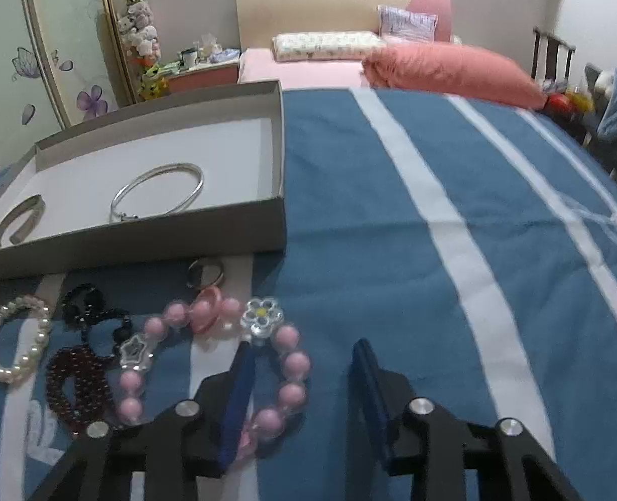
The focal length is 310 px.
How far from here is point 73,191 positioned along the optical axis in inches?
8.85

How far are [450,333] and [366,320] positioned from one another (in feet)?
0.134

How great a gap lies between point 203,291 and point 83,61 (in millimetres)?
1982

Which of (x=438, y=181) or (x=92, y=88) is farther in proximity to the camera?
(x=92, y=88)

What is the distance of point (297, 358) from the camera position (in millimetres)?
115

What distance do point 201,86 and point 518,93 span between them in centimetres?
170.9

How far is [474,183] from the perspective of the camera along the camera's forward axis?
21.1cm

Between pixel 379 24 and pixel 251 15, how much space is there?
2.793 feet

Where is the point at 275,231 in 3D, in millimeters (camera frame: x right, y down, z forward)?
(-16, -10, 152)

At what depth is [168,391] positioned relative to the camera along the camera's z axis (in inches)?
4.46

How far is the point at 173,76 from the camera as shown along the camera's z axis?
5.125 feet

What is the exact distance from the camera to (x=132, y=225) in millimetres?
135

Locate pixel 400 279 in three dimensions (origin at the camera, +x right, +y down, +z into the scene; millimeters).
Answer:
(47, 14, 152)

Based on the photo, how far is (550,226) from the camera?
0.181m

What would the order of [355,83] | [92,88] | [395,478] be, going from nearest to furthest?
[395,478] < [355,83] < [92,88]

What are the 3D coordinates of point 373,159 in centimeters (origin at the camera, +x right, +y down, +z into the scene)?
(5.0, -7.0, 22.8)

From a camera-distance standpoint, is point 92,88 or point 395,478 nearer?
point 395,478

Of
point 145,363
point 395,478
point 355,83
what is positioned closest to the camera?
point 395,478

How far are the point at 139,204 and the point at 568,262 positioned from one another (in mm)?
307

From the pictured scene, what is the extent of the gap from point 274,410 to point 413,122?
284 millimetres

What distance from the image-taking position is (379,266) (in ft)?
0.517

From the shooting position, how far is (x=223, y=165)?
226mm

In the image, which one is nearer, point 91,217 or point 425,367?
point 425,367
